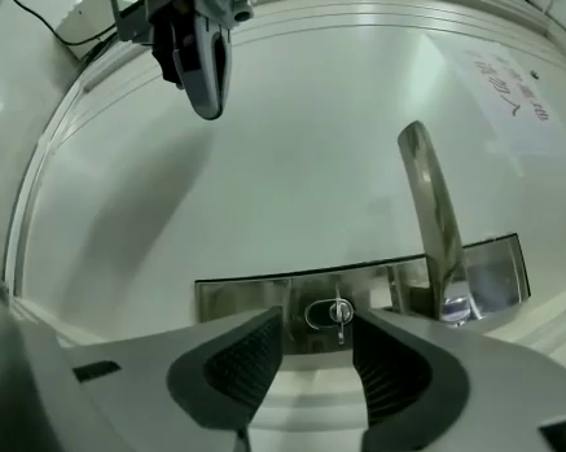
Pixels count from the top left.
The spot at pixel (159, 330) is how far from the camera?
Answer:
18.0 cm
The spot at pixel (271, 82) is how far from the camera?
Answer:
23.9 cm
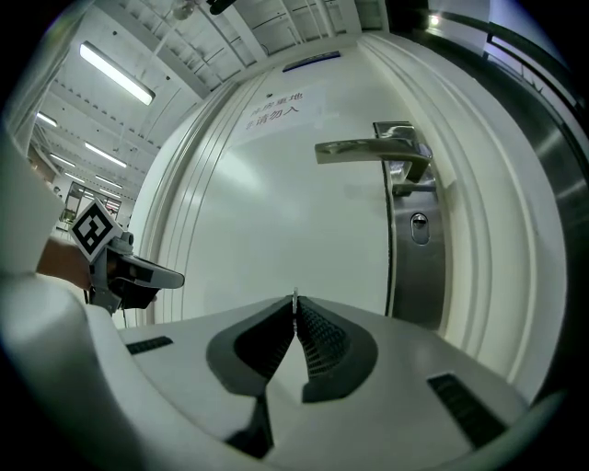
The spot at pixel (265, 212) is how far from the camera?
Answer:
23.3 cm
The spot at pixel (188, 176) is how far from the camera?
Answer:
42.3 cm
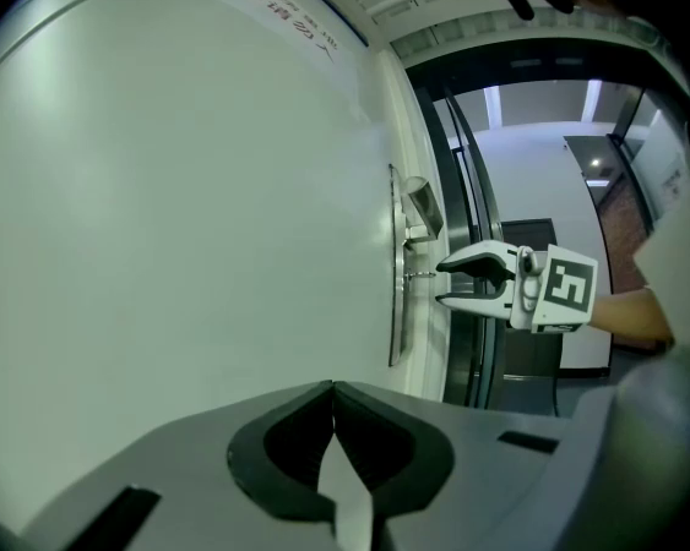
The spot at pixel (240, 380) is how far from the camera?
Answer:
8.8 cm
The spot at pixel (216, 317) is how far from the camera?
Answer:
8.3 cm
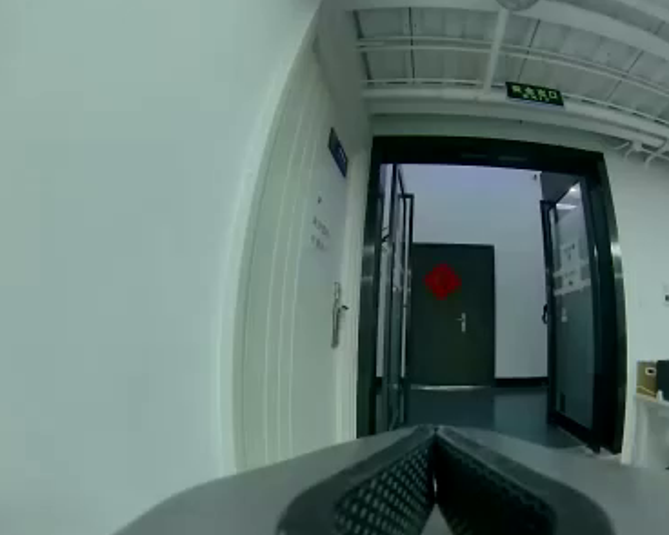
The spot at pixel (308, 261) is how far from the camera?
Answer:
113.8 cm
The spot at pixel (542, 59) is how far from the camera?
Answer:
113.4 cm
